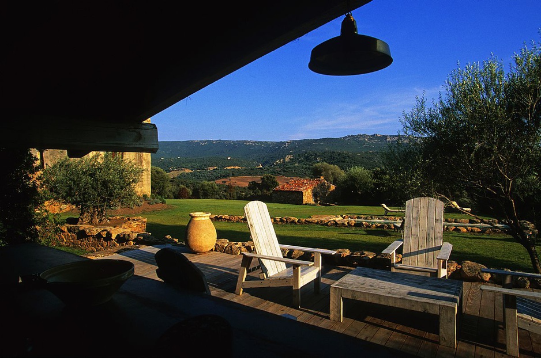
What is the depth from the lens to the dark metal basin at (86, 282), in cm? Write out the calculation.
Edge pixels: (39, 277), (134, 273)
Physical size across the line of sight ≈ 37.7 cm
Size in the image = √((134 - 39)² + (277 - 273)²) = 95 px
Focal length ≈ 330 px
Distance = focal length × physical size / size in the image = 330 × 37.7 / 95 = 131.0 cm
